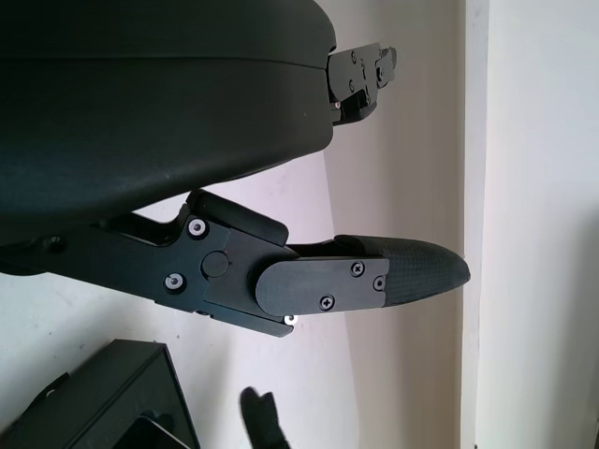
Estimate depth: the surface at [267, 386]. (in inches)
13.1 inches

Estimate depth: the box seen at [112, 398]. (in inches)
5.7 inches

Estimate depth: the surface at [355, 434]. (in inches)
24.5 inches

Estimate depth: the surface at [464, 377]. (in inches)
23.0 inches

